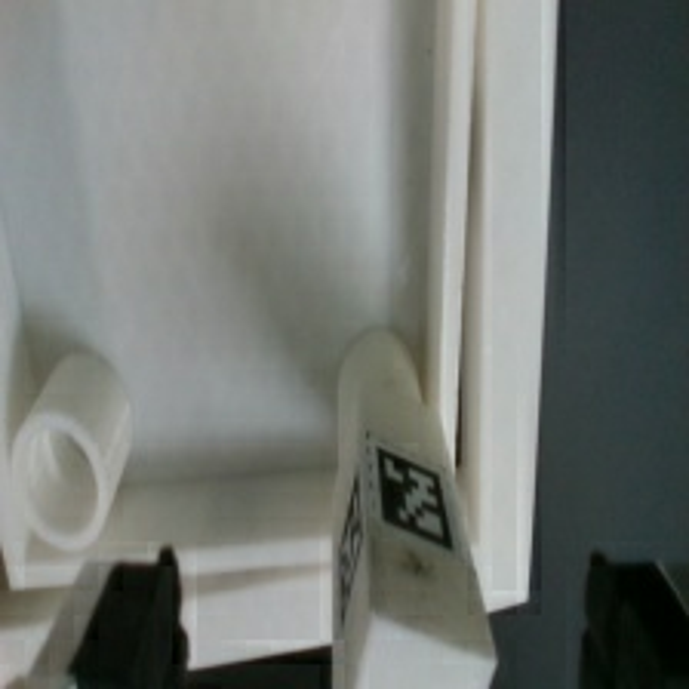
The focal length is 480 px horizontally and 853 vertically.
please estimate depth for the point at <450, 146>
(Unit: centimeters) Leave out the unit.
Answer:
14.6
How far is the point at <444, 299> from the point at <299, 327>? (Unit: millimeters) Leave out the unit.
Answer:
58
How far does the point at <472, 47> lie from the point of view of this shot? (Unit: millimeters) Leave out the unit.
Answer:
140
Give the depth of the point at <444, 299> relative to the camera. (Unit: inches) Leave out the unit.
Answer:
6.3
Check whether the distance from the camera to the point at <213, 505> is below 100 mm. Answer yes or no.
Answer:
No.
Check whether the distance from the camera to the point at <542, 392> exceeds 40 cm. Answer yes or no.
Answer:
No.
